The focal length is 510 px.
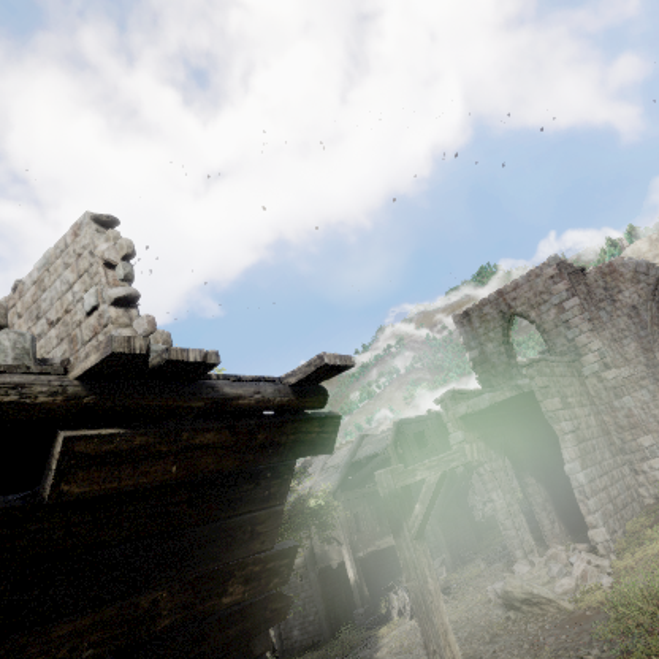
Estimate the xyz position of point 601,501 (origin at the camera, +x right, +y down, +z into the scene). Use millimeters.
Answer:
(8971, 5653, 15918)

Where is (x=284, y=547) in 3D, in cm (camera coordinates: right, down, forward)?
(-45, 238, 573)

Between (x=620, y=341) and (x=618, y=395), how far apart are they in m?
2.25

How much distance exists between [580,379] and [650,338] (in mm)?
3141

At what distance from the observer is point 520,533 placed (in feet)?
58.1

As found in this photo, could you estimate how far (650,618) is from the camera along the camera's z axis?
9.99m

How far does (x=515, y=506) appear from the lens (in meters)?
18.3

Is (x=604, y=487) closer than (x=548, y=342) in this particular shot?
Yes

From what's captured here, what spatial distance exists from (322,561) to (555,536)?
11.5 metres

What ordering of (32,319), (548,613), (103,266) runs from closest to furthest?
1. (103,266)
2. (32,319)
3. (548,613)

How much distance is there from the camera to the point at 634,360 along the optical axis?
19.5 m

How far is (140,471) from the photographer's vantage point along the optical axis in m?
4.06

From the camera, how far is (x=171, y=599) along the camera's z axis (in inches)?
187

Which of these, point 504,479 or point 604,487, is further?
point 504,479

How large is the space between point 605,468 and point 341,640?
12.0 meters

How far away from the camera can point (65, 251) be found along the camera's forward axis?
9.85 metres

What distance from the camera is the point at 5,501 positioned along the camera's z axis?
3.59 m

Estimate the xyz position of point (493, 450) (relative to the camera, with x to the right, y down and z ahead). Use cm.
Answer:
(640, 467, 1908)

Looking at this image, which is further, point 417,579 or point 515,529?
point 515,529

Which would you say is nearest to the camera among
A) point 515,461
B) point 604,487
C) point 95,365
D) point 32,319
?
point 95,365

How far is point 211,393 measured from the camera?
14.7 feet

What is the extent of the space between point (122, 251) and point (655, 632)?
41.0ft

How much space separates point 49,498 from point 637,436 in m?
20.9
